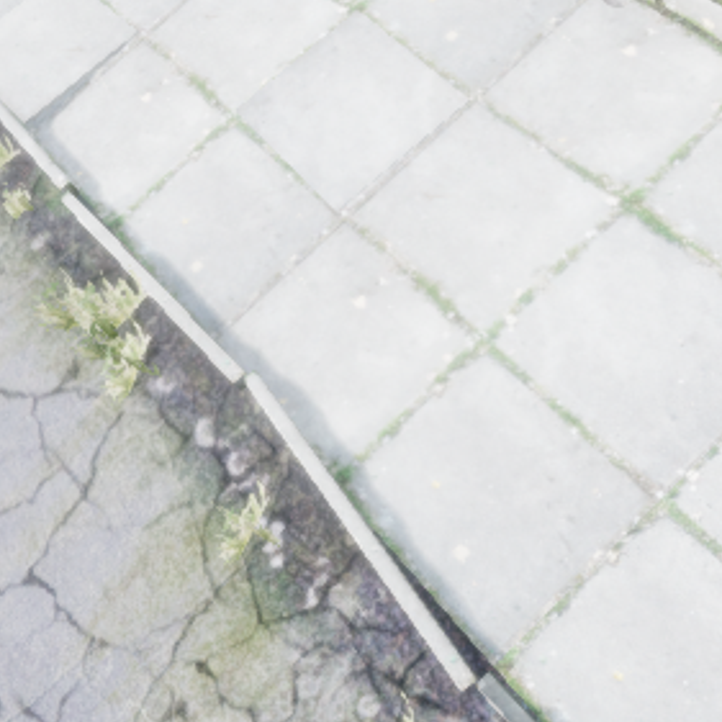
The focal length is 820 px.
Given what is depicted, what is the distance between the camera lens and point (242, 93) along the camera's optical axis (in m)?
4.80

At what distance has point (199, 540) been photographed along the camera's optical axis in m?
4.09

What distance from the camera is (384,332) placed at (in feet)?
13.9

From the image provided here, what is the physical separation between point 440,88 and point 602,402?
6.24ft

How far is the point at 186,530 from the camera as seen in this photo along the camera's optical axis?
411 cm

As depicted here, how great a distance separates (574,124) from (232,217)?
191cm

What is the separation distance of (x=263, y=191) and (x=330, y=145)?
46 cm

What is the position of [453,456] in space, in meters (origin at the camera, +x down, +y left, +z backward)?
(0.41, -0.40, -4.02)

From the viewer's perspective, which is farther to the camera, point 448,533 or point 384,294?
point 384,294

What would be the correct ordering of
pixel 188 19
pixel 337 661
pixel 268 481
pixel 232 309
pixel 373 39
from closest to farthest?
pixel 337 661 → pixel 268 481 → pixel 232 309 → pixel 373 39 → pixel 188 19

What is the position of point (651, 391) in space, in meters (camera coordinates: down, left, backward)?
(0.10, -1.26, -3.98)

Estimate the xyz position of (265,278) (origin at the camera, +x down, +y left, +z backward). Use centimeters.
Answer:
(-46, 53, -442)

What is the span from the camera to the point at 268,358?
4.29m

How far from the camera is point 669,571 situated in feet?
12.4

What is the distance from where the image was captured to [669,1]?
447cm

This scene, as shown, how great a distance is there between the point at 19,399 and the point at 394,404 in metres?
2.08

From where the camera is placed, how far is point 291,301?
4.36m

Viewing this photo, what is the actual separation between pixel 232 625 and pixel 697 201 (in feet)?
9.81

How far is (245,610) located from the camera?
397 centimetres

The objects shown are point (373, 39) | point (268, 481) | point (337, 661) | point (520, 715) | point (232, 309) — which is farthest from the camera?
point (373, 39)

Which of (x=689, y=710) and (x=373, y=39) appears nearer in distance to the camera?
(x=689, y=710)

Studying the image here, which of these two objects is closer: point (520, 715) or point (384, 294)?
point (520, 715)

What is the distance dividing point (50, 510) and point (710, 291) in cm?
340
